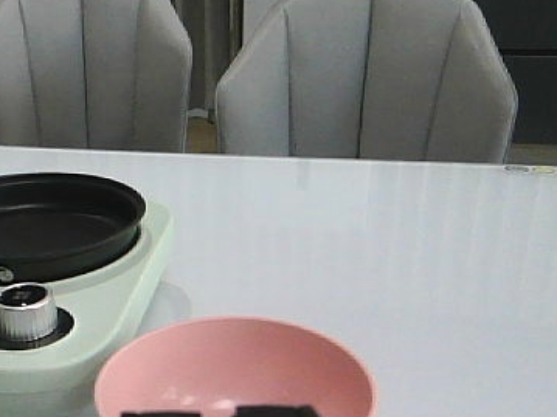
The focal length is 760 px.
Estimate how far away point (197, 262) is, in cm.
63.1
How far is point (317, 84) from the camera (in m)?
1.324
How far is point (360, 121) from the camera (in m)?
1.336
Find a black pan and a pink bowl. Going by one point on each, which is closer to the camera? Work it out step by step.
Black pan: pixel (34, 227), depth: about 55.8 cm
Pink bowl: pixel (207, 366), depth: about 41.4 cm
Comparison: 41.4 < 55.8
Answer: pink bowl
